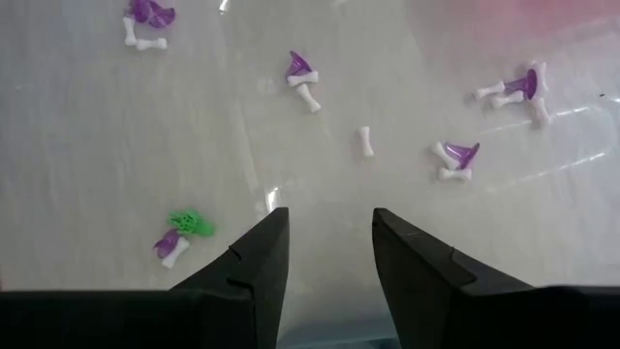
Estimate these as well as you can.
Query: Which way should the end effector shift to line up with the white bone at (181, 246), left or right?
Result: left
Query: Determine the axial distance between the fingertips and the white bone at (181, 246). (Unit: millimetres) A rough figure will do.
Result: 110
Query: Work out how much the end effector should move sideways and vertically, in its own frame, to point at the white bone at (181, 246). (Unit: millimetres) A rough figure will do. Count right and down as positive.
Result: -108, 82
